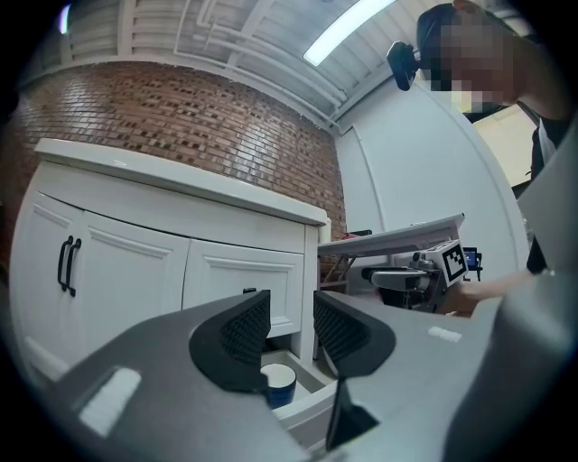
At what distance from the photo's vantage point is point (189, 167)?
238 mm

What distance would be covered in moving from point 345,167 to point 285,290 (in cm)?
163.8

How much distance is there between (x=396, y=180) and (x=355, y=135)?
0.905 meters

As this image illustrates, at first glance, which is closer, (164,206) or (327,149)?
(164,206)

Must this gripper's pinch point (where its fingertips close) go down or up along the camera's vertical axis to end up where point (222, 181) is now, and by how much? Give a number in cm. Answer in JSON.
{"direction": "up", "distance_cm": 15.7}

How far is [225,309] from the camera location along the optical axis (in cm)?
7.7

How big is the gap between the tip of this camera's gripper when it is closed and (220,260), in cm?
22.4

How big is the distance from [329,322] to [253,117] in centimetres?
152.7

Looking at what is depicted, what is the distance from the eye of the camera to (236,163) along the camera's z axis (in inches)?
34.05

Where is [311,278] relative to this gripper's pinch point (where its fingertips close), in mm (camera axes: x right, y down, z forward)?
(54, 93, 274)

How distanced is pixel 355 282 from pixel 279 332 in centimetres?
95.7

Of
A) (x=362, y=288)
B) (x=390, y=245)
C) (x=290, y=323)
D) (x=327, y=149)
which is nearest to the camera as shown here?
(x=290, y=323)

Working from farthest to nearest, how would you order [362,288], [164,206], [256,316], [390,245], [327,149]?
[327,149], [362,288], [390,245], [164,206], [256,316]

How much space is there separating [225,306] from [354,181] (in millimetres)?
1596

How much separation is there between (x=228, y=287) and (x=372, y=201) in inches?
52.52

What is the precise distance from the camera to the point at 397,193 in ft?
3.166

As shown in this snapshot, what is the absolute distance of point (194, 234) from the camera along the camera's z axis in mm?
256

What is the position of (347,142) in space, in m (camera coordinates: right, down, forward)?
(0.756, -1.149, 1.548)

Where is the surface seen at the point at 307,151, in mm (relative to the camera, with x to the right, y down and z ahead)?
(186, -829, 1331)

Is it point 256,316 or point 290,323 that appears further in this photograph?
point 290,323

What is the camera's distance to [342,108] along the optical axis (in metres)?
1.574

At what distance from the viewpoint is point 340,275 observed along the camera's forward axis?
1.009 meters

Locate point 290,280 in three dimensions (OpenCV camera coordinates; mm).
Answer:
(1, 137, 348)

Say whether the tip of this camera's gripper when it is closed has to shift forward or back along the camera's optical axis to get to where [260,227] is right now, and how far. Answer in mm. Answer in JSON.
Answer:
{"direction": "forward", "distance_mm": 230}

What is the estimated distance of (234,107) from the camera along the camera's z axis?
0.970m

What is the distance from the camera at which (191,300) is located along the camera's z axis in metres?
0.220

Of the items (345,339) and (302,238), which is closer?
(345,339)
